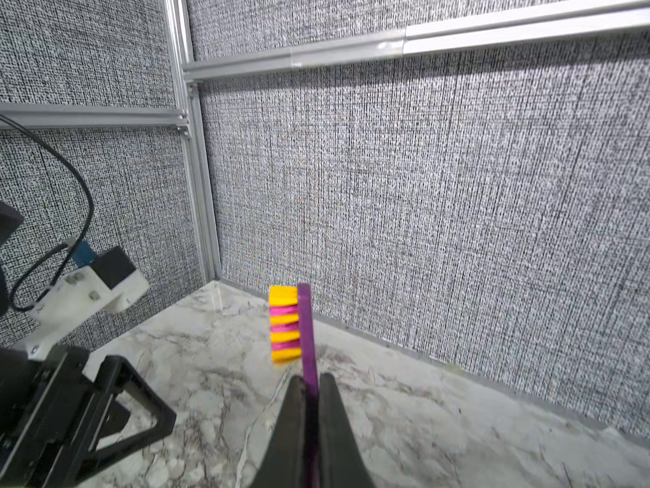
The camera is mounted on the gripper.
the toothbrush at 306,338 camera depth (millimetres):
87
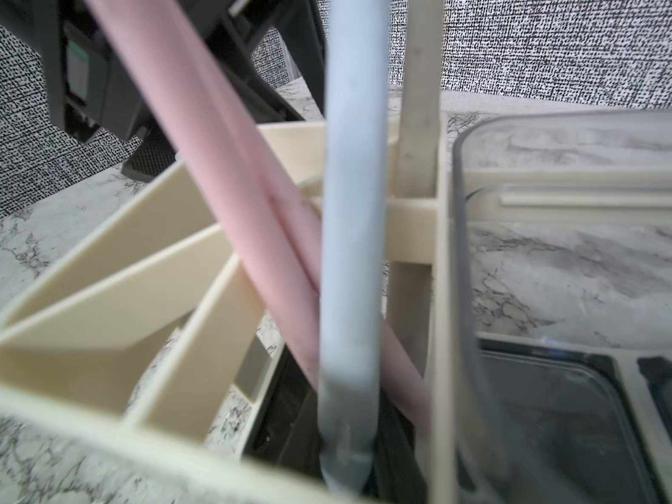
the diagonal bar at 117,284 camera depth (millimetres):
65
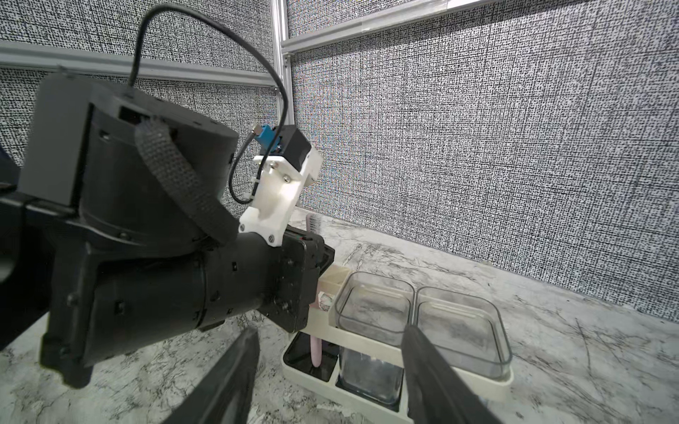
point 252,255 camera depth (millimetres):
161
